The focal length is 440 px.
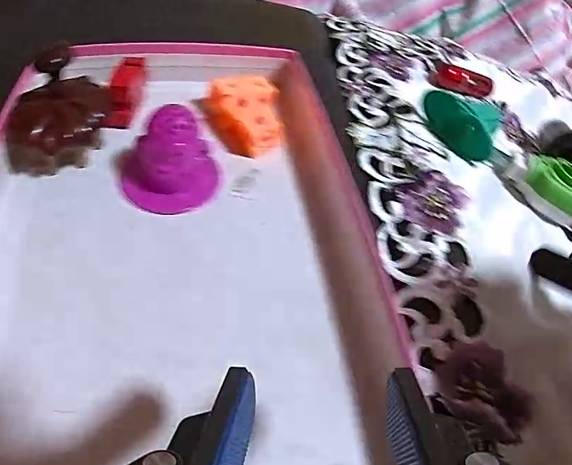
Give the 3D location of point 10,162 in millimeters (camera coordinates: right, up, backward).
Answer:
(-162, 43, -220)

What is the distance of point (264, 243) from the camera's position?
0.225 metres

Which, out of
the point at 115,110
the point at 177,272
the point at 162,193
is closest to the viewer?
the point at 177,272

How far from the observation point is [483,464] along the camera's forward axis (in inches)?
2.73

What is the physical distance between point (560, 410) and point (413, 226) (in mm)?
144

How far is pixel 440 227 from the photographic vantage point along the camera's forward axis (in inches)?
10.48

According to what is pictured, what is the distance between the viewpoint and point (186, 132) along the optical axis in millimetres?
209

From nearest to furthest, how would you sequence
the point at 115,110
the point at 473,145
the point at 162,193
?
the point at 162,193, the point at 115,110, the point at 473,145

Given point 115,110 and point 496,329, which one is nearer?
point 496,329

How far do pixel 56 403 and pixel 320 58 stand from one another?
35.6 cm

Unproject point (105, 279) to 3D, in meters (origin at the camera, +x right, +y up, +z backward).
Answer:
(-0.085, -0.021, -0.192)

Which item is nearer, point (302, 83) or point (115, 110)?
point (115, 110)

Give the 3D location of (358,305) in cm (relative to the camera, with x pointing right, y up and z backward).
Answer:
(3.4, -3.4, -20.1)

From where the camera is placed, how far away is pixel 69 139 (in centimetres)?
20.7

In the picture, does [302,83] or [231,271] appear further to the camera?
[302,83]

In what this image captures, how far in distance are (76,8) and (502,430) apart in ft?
1.619

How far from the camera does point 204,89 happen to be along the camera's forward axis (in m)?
0.301

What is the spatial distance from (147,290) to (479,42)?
2.215 feet

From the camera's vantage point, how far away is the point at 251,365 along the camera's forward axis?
0.182 m

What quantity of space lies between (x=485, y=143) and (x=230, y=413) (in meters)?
0.292

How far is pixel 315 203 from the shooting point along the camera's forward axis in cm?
24.6

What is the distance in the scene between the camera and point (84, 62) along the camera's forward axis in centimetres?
27.3

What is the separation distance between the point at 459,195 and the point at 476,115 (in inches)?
2.86
